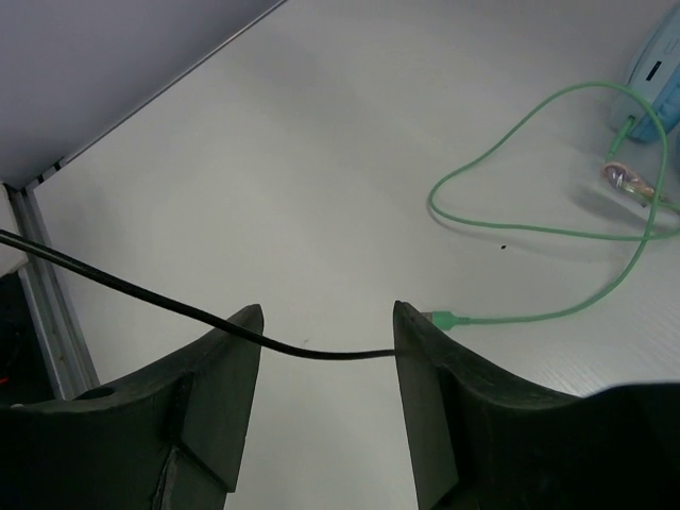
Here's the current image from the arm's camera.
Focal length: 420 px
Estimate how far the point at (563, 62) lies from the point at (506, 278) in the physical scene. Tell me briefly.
24.2 cm or so.
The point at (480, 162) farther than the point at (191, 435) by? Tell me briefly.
31.6 cm farther.
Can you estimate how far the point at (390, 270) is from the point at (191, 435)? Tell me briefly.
It's about 30.3 cm.
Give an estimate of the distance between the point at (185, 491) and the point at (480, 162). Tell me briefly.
They're about 37.9 cm apart.
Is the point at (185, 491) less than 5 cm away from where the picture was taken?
no
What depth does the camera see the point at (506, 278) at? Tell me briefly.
Its depth is about 34.2 cm.
